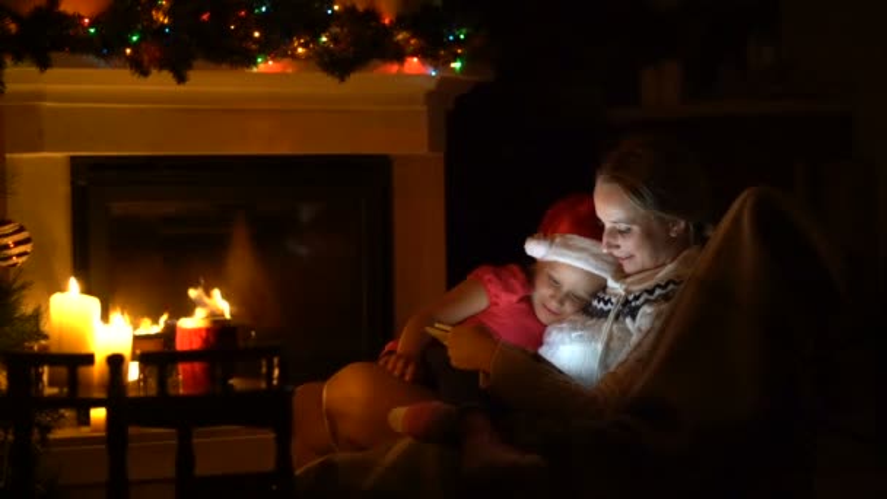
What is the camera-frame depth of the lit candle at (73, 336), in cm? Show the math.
Edges: (68, 278), (62, 385)
Actual size parallel to the image plane ≈ 23.3 cm
Size in pixels = √((68 - 62)² + (385 - 278)²) = 107 px
Focal length ≈ 1210 px
Depth = focal length × actual size / size in pixels = 1210 × 23.3 / 107 = 263.5 cm
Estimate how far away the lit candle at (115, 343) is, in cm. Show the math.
Edges: (126, 313), (125, 381)
Actual size parallel to the image plane ≈ 15.0 cm
Size in pixels = √((126 - 125)² + (381 - 313)²) = 68 px
Depth = focal length × actual size / size in pixels = 1210 × 15.0 / 68 = 266.9 cm
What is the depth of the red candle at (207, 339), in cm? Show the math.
Edges: (205, 318), (205, 392)
Actual size parallel to the image plane ≈ 16.3 cm
Size in pixels = 392 - 318 = 74 px
Depth = focal length × actual size / size in pixels = 1210 × 16.3 / 74 = 266.5 cm
